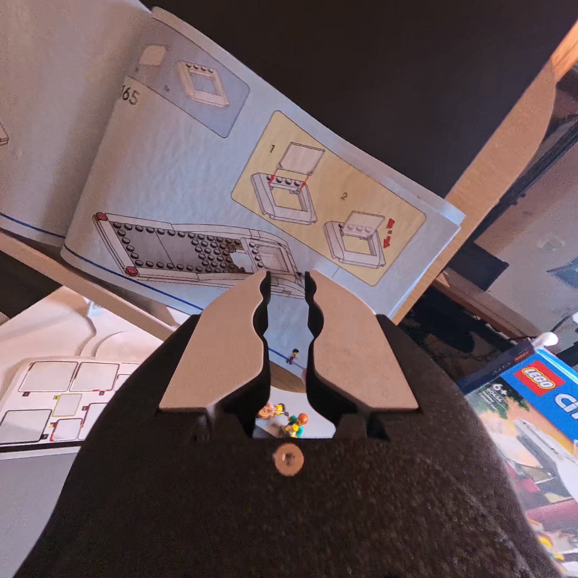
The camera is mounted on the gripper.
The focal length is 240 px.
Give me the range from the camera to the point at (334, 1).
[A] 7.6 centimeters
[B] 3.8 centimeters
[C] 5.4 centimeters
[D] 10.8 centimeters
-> D
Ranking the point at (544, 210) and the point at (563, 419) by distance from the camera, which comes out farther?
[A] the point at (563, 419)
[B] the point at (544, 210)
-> B
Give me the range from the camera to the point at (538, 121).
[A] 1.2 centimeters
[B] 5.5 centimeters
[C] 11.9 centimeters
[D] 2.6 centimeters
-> C
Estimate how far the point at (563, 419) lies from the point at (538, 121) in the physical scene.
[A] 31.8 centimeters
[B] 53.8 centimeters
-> A
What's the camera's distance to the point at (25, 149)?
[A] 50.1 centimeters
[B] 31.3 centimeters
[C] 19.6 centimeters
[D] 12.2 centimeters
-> D
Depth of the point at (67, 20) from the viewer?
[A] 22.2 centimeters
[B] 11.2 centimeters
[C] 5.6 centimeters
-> B
